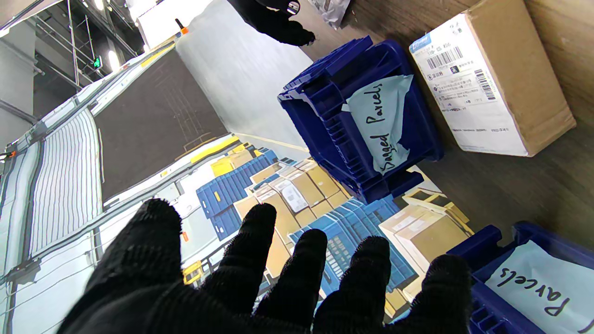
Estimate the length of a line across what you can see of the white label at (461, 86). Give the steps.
Actual size ~ 12.4 cm
Endpoints: (435, 29), (492, 153)
Size in the image = sqrt((492 - 435)**2 + (153 - 29)**2) = 136 px
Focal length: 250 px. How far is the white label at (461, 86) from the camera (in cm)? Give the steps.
Depth = focal length * actual size / size in the image = 250 * 12.4 / 136 = 22.8 cm
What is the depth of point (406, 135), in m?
0.36
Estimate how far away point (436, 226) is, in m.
0.51
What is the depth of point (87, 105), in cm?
94.6
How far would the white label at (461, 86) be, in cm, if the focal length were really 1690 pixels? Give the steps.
Depth = focal length * actual size / size in the image = 1690 * 12.4 / 136 = 154.1 cm
